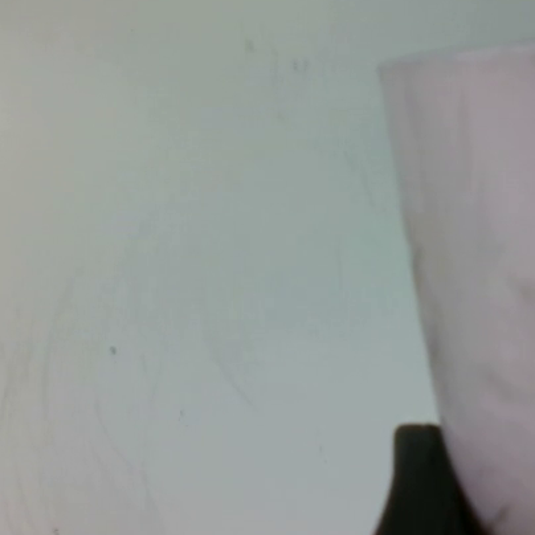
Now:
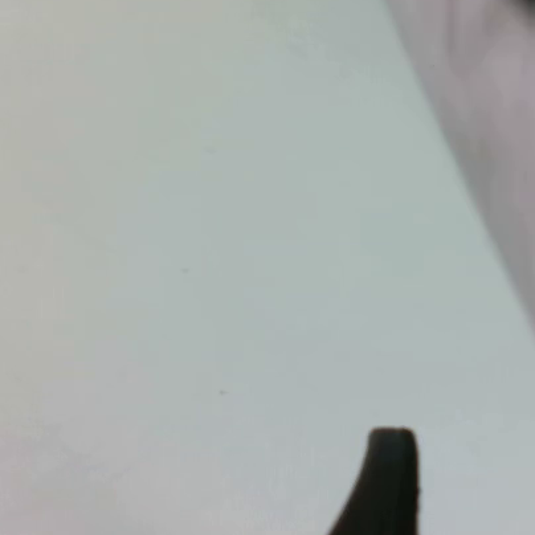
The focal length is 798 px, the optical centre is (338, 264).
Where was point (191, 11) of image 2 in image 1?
[372, 224]
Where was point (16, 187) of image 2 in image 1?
[185, 343]
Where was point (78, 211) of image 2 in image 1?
[232, 377]
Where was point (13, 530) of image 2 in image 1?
out of view
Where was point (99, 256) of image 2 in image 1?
[240, 423]
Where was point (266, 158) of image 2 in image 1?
[409, 368]
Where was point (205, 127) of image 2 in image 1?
[361, 327]
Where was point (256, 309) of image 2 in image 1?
[368, 511]
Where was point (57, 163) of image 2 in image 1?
[226, 330]
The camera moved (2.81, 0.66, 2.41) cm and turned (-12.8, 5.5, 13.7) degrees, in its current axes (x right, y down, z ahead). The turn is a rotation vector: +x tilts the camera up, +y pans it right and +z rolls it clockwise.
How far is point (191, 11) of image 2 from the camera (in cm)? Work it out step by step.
Same point in image 1: (372, 224)
Lens distortion: small
Corrected for the turn = (372, 224) rotated by (12.8, -5.5, -13.7) degrees = (263, 44)
Disparity in x = 263 - 191 = 72 px
Pixels from centre = 263 - 338 = -75 px
Depth = (focal length · move right - pixels from centre · move ahead) / disparity = (798 · 2.81 - (-75) · 2.41) / 72 = (2242.38 - (-180.75)) / 72 = 2423.13 / 72 = 33.7 cm
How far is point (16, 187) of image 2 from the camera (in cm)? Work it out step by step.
Same point in image 1: (185, 343)
Lens distortion: small
Corrected for the turn = (185, 343) rotated by (12.8, -5.5, -13.7) degrees = (107, 209)
Disparity in x = 107 - 16 = 91 px
Pixels from centre = 107 - 338 = -231 px
Depth = (focal length · move right - pixels from centre · move ahead) / disparity = (798 · 2.81 - (-231) · 2.41) / 91 = (2242.38 - (-556.71)) / 91 = 2799.09 / 91 = 30.8 cm
